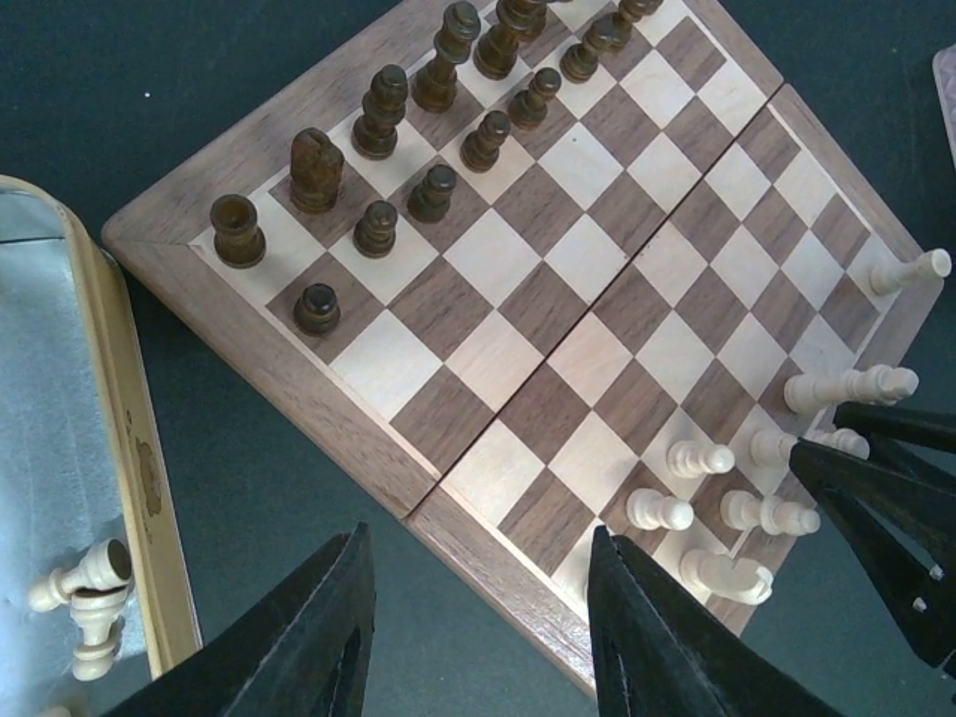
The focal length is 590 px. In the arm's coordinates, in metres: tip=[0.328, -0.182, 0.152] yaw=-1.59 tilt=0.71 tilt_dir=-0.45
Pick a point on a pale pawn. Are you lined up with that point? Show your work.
Pale pawn: pixel (692, 459)
Where the gripper would land if lowered vertically: (362, 509)
Gap right in the image ≈ 0.126 m
Gap up in the image ≈ 0.020 m
Image right, in the arm's axes = (cos(yaw), sin(yaw)) = (cos(-1.59), sin(-1.59)) = (-0.019, -1.000)
Image up, in the arm's axes = (-sin(yaw), cos(yaw)) = (1.000, -0.019)
Move = gap right × image right + gap up × image up = 0.126 × (-0.019, -1.000) + 0.020 × (1.000, -0.019) = (0.018, -0.126) m
Goal = tip + move = (0.328, -0.182) + (0.018, -0.126) = (0.346, -0.308) m
Length of the move = √(0.018² + (-0.126)²) = 0.127 m
Lined up (within 0.02 m)? 0.127 ≥ 0.02, so no
